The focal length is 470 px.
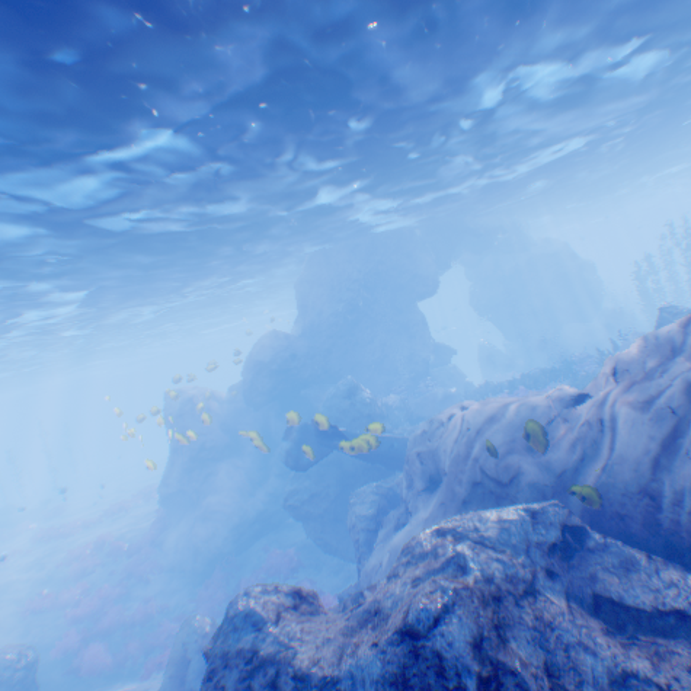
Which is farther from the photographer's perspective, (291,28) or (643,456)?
(291,28)

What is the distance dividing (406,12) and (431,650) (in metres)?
10.7

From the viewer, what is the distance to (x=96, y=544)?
26475 mm

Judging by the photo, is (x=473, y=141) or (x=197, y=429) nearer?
(x=473, y=141)

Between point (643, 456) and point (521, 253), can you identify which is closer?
point (643, 456)

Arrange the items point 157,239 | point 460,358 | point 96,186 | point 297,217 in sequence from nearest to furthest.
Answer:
point 96,186
point 157,239
point 297,217
point 460,358

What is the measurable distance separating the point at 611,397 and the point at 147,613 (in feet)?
67.5

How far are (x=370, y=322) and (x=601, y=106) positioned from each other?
1641cm

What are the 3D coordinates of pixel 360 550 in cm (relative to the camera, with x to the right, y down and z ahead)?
(49, 607, 1420)

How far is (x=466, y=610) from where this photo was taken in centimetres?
495

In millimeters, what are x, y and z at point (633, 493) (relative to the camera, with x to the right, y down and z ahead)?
(4326, 2206, 6818)

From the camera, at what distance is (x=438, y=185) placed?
72.2 ft

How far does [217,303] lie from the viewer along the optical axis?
38229 mm

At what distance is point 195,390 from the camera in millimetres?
27032

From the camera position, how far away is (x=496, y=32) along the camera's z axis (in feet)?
34.5

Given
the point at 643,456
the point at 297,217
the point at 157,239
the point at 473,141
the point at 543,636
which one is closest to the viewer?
the point at 543,636

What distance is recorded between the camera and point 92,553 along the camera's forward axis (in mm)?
25802

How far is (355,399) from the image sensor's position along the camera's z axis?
71.2 ft

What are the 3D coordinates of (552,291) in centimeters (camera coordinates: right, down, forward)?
(1719, -452, 3732)

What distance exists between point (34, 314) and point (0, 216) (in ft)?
45.7

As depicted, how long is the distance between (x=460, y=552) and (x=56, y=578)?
86.8 feet

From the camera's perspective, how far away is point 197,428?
24.3m

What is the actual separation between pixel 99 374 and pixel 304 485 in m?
64.0
